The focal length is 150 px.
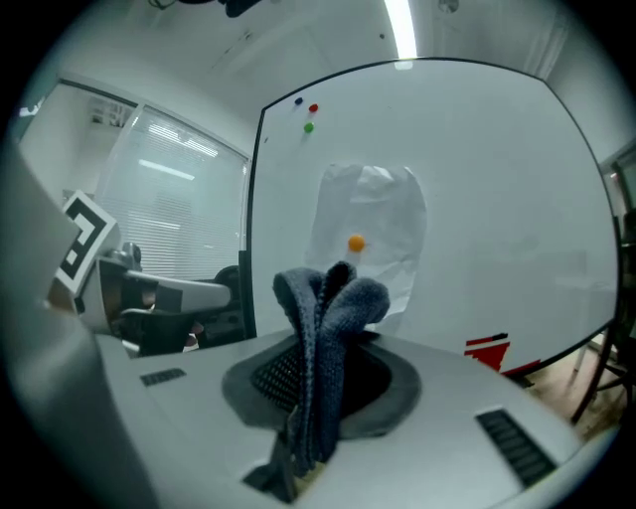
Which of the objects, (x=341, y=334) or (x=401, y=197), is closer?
(x=341, y=334)

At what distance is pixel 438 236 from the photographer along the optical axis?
0.217m

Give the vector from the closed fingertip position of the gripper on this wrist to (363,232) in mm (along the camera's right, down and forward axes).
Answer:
(80, -96, 162)

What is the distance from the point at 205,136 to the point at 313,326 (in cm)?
191.1

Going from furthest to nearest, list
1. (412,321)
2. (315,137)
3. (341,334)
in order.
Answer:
(315,137) > (412,321) > (341,334)

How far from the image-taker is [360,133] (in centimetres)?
28.0

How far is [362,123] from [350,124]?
29 mm

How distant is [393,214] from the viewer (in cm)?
24.4

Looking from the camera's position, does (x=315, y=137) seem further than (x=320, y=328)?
Yes

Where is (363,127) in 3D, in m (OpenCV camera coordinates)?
(0.091, -0.293, 0.277)

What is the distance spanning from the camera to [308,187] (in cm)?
32.3

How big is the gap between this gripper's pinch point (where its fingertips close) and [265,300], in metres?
0.292

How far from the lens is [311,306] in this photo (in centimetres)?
7.9

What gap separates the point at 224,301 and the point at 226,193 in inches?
63.25

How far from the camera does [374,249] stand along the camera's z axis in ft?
0.852

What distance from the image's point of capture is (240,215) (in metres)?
1.464

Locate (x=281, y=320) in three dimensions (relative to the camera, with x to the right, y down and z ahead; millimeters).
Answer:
(-99, 155, 333)

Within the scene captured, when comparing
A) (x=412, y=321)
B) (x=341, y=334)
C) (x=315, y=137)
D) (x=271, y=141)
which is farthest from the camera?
(x=271, y=141)

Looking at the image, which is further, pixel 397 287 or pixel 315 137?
pixel 315 137

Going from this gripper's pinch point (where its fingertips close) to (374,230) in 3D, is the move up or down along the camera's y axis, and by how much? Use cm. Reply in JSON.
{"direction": "up", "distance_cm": 9.9}

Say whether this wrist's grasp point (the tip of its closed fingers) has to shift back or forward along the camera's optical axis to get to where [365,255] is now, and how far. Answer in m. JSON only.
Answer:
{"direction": "forward", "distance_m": 0.159}

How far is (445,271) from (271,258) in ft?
1.184

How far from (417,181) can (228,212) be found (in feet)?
5.258

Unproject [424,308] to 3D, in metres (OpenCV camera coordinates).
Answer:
(0.173, 0.091, 0.220)

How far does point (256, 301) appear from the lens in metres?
0.369

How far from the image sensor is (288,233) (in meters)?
0.337

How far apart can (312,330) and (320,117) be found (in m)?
0.487
